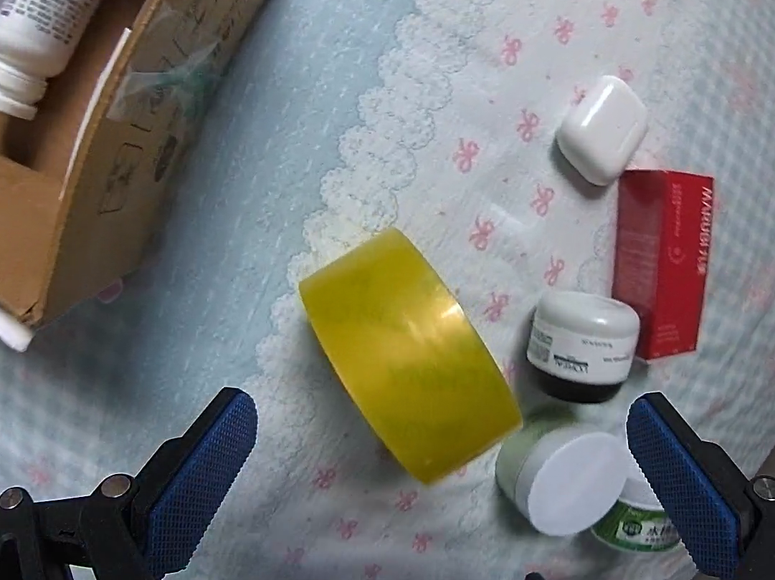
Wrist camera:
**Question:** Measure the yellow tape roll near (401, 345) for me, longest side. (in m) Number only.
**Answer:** 0.083

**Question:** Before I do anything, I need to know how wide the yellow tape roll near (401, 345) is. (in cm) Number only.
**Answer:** 4.1

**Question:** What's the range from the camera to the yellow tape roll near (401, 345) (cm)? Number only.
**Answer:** 12.6

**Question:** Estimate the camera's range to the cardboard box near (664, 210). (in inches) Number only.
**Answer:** 8.0

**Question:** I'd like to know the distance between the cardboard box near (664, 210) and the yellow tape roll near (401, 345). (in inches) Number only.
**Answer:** 6.1

